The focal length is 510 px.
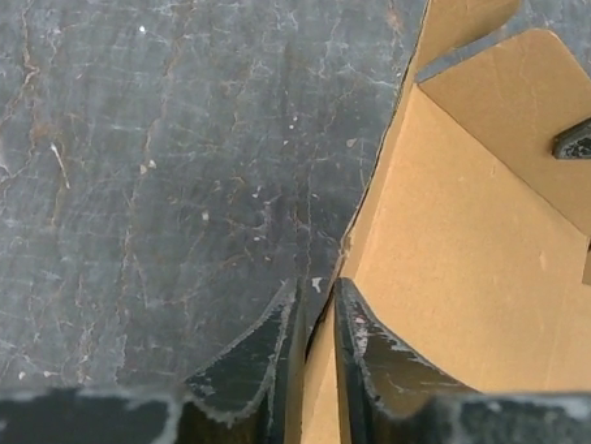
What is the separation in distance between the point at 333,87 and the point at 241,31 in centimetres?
8.3

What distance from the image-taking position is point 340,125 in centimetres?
38.7

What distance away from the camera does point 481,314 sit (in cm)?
25.1

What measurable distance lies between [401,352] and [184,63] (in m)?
0.34

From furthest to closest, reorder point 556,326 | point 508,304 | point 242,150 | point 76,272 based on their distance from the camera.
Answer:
point 242,150 > point 76,272 > point 556,326 > point 508,304

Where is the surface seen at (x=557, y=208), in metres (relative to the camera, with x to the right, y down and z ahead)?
(0.153, -0.008, 0.287)

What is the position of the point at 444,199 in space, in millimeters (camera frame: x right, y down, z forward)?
(71, -10, 237)

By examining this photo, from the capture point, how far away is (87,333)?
12.71 inches

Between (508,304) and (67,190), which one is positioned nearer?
(508,304)

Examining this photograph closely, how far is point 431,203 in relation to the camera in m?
0.23

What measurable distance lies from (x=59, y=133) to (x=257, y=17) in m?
0.17

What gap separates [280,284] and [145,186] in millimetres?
114

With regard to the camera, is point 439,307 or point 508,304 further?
point 508,304

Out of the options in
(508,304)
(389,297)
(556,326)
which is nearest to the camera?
(389,297)

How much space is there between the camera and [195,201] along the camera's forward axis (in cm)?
35.5

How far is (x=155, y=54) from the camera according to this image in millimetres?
378

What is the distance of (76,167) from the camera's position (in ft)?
1.14

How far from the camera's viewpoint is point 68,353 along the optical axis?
31.8 cm

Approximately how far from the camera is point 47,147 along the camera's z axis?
0.35 m

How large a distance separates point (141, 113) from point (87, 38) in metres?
0.07

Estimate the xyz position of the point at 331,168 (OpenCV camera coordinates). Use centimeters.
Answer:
(2.7, -4.0, 37.7)

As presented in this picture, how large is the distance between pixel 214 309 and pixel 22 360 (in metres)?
0.12

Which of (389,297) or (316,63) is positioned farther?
(316,63)
